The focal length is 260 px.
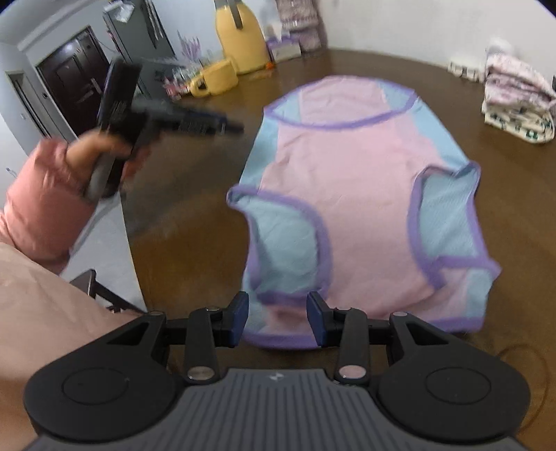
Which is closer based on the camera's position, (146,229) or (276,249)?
(276,249)

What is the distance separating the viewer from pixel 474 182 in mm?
231

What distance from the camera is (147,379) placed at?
0.159 ft

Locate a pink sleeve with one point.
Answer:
[42,201]

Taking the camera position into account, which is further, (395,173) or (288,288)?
(395,173)

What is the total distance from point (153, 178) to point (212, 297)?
29.6 cm

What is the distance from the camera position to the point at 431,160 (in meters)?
0.271

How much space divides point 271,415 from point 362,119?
15.85 inches

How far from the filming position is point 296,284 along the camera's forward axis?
22.3 cm

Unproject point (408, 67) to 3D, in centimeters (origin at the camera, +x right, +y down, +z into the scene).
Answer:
(33.0, -43.1, 49.7)

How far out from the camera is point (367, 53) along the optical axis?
0.620m

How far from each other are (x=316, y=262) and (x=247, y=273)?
2.54 inches

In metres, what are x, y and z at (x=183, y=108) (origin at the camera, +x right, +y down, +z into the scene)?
(-0.115, -0.156, 0.272)

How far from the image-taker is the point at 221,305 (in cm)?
23.0

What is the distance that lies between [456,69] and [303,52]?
53.6 cm

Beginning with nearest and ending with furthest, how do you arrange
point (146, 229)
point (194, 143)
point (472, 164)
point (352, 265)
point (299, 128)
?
point (352, 265) → point (472, 164) → point (146, 229) → point (299, 128) → point (194, 143)

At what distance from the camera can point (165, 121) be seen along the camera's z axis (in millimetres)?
260

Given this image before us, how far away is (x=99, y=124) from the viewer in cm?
22.1
